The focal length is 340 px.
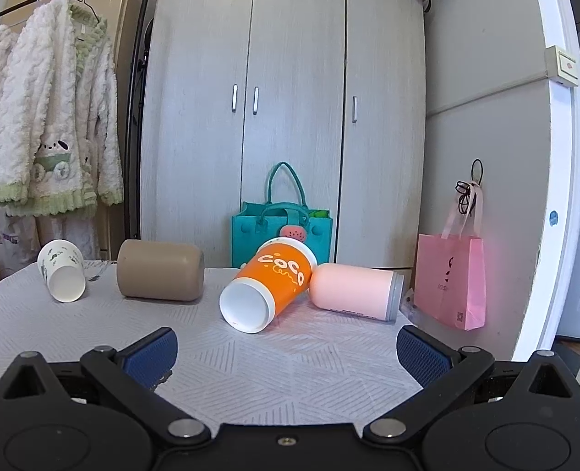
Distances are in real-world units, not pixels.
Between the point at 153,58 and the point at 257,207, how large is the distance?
0.621 metres

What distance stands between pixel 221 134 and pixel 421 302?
0.849 metres

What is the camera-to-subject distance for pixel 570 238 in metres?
0.630

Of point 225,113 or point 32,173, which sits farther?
point 225,113

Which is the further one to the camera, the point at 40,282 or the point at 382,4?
the point at 382,4

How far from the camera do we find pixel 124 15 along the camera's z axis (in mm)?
999

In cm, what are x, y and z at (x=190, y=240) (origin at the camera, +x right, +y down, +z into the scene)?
(-32.7, 1.6, 110.0)

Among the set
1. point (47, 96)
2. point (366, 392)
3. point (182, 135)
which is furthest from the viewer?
point (182, 135)

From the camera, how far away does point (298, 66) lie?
106.0cm

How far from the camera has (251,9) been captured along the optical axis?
987 mm

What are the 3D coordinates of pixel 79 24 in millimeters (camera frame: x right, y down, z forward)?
(-600, -622, 707)

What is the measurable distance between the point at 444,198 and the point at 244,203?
681 mm

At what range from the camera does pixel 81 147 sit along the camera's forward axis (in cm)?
79.9

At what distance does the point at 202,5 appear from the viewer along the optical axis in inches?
37.43

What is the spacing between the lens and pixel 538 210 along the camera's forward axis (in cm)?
65.3

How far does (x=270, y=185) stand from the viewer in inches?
43.29

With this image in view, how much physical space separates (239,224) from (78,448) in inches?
35.76

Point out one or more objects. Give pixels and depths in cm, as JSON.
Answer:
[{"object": "tan cylinder cup", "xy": [161, 269], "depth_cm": 37.6}, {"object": "pink cup", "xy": [355, 293], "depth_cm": 38.7}, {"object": "pink paper bag", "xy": [451, 282], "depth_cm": 90.3}]
